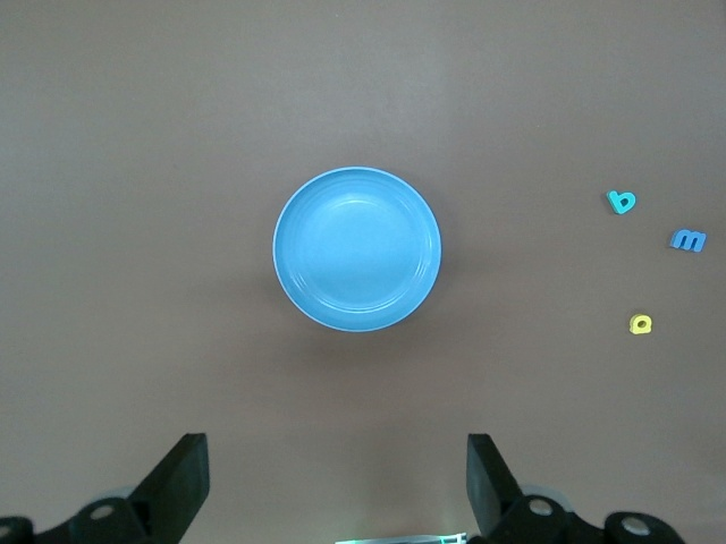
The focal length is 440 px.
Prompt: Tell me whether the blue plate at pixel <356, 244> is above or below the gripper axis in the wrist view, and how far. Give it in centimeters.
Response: 6.9 cm up

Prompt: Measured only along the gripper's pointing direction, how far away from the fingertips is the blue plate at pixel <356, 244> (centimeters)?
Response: 37.8 cm

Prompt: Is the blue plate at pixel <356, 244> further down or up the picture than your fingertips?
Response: up

